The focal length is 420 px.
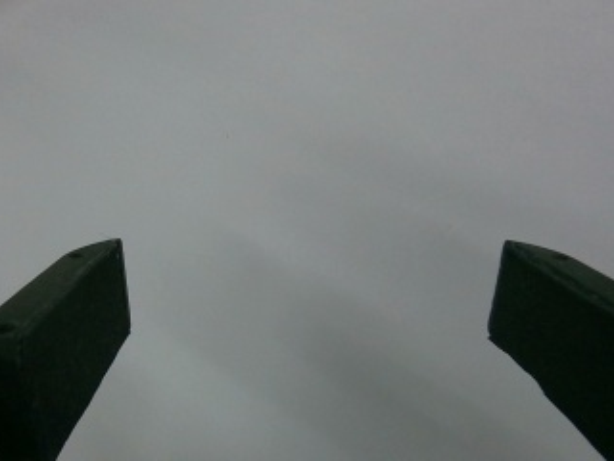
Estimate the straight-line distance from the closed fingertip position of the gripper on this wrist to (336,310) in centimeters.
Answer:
4.8

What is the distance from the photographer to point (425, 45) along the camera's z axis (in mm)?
237

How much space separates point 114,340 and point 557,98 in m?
0.226

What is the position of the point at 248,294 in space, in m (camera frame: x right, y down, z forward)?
(-0.022, 0.024, 0.155)

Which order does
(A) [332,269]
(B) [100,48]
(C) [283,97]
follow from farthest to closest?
1. (B) [100,48]
2. (C) [283,97]
3. (A) [332,269]

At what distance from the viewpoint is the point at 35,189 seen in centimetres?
18.1

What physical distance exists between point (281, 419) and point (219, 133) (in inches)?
5.17

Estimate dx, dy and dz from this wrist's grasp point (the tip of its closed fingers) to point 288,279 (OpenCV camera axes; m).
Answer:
(-0.006, 0.012, 0.047)

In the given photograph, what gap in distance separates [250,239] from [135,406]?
0.240 feet

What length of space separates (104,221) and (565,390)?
0.542 feet

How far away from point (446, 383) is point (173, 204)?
0.125m

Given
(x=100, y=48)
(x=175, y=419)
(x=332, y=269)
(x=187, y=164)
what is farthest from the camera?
(x=100, y=48)

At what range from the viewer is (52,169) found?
187 mm

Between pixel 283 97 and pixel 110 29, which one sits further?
pixel 110 29

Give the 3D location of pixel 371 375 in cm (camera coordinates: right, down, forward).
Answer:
(2.1, 4.8, 14.1)

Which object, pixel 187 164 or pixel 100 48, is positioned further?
pixel 100 48

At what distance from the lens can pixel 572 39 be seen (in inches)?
9.46

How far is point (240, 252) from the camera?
165 millimetres

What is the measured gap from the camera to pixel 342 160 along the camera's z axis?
191mm

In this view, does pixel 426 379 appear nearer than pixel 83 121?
Yes

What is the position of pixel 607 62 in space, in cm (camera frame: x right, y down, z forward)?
(15.5, -8.7, 23.0)

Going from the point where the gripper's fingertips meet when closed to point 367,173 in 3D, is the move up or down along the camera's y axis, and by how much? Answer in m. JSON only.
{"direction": "up", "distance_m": 0.031}

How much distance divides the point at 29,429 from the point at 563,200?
196mm

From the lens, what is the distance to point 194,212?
17.5cm

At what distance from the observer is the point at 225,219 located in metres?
0.173

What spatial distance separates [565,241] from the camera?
17.1 centimetres

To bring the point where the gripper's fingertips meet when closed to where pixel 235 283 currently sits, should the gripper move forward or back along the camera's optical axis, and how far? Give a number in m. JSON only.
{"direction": "forward", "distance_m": 0.045}
